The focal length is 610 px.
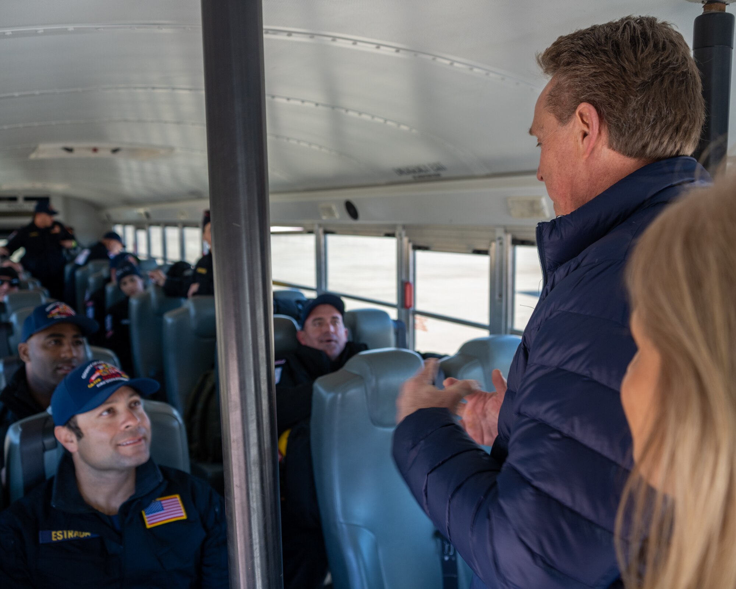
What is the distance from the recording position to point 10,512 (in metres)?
2.03

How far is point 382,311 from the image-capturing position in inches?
176

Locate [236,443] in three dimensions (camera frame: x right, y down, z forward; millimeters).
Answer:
(-195, 221, 901)

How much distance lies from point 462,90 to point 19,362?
284 cm

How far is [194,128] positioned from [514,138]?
8.21ft

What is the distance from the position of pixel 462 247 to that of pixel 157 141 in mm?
2828

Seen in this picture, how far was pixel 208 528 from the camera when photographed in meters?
2.24

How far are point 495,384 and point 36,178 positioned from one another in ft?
31.1

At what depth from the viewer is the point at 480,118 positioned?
309 cm

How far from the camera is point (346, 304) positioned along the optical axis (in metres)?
6.65

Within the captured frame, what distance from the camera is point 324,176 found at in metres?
5.48

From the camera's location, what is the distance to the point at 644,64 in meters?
1.04

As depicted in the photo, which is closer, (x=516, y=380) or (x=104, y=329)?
(x=516, y=380)

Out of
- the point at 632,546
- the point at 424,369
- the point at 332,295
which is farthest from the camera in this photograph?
the point at 332,295

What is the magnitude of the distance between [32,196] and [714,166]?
42.3ft

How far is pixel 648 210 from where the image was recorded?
0.97m

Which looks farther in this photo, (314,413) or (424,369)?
(314,413)

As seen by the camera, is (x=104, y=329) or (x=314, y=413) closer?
(x=314, y=413)

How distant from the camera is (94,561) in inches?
79.2

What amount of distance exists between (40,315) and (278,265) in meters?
4.59

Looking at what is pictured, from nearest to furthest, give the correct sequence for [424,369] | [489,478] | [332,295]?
1. [489,478]
2. [424,369]
3. [332,295]

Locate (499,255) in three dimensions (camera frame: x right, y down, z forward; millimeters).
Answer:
(942, -281, 4340)

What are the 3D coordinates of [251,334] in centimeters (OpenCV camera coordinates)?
(-17, 6, 89)
